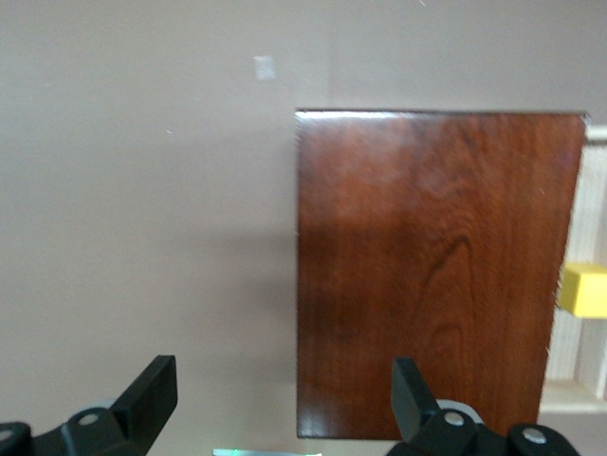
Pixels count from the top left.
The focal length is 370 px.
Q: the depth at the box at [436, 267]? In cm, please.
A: 35.1
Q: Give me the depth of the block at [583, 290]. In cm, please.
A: 40.1
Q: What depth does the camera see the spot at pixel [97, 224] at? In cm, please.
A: 57.0
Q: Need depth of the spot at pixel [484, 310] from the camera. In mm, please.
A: 360
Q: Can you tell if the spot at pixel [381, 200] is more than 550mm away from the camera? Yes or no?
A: no
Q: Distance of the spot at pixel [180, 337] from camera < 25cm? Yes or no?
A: no
